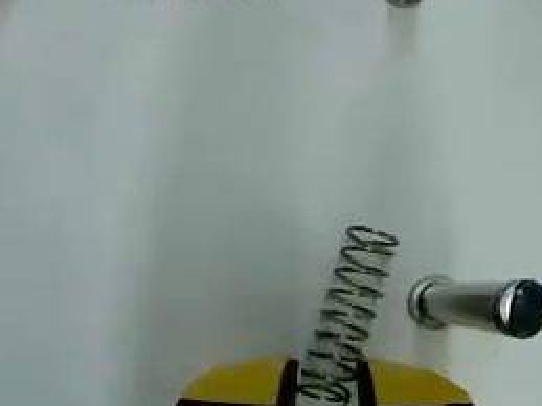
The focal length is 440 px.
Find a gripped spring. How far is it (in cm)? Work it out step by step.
Location: (348, 314)
Endpoints: (321, 307), (373, 324)
Apparent size = sqrt((373 - 321)**2 + (324 - 307)**2) = 55 px
Real size ~ 1.7 cm
Distance = focal length * real size / apparent size = 440 * 1.7 / 55 = 13.6 cm
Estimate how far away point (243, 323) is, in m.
0.126
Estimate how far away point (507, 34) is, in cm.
15.9
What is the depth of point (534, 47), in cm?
15.9
